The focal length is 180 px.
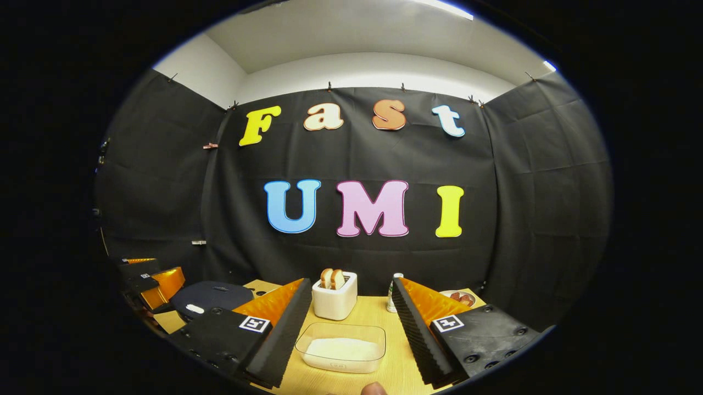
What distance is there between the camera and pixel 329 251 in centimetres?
86.4

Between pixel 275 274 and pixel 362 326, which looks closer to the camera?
pixel 362 326

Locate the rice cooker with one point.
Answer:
(211, 298)

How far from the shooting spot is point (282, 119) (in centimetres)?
92.2

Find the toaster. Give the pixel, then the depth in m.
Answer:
(335, 297), 0.507 m

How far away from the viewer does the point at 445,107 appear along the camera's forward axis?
3.181 feet

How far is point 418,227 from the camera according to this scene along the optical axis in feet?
2.793

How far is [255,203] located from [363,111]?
34.89 inches

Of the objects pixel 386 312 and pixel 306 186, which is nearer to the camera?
pixel 386 312

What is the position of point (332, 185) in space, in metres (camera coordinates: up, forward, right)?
(0.097, 0.898, -0.102)

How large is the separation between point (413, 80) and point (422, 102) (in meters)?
0.393

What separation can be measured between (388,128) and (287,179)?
0.663m

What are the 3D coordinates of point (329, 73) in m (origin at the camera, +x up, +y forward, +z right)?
(1.227, 1.093, -0.194)

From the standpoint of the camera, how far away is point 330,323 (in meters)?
0.492

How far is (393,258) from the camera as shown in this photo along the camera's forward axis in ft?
2.759

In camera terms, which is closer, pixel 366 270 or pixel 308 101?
pixel 366 270

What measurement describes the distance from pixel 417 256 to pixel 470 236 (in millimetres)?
355

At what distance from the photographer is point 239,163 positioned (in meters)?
0.839

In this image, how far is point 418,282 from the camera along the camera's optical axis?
81.3cm
